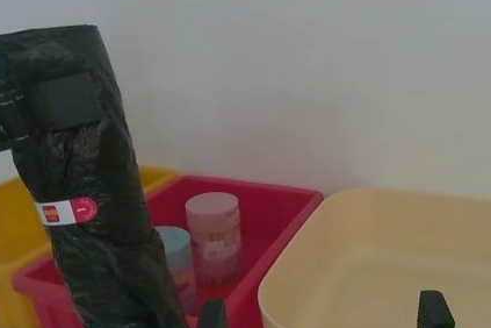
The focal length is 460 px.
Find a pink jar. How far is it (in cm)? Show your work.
Location: (214, 218)
Edge pixels: (211, 193), (220, 284)
Span in the image = sqrt((220 - 211)^2 + (284 - 193)^2) = 91 px
Real span ≈ 8.6 cm
Distance = focal length * real span / span in the image = 460 * 8.6 / 91 = 43.5 cm
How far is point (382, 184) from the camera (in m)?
0.48
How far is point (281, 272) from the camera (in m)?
0.36
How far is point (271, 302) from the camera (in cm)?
34.0
